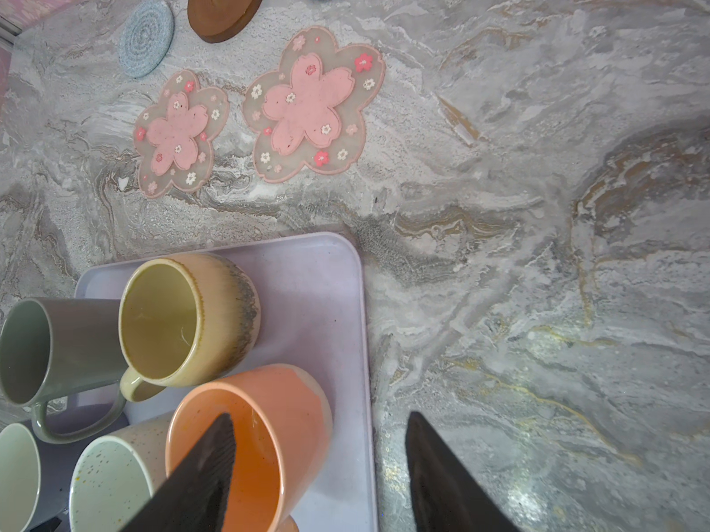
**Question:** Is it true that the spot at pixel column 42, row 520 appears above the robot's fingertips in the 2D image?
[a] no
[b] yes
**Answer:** [a] no

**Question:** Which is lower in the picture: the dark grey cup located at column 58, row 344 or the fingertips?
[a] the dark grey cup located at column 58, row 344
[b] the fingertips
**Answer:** [b] the fingertips

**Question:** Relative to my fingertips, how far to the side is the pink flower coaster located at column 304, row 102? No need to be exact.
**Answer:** 9 mm to the left

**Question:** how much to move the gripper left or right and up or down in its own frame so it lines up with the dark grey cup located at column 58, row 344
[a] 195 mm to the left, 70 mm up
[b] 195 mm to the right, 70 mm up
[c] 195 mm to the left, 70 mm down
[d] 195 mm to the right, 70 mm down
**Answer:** [c] 195 mm to the left, 70 mm down

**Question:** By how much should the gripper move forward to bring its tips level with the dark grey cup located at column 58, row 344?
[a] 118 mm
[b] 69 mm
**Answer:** [a] 118 mm

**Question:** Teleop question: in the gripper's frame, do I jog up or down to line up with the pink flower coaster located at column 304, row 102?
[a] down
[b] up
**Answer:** [b] up

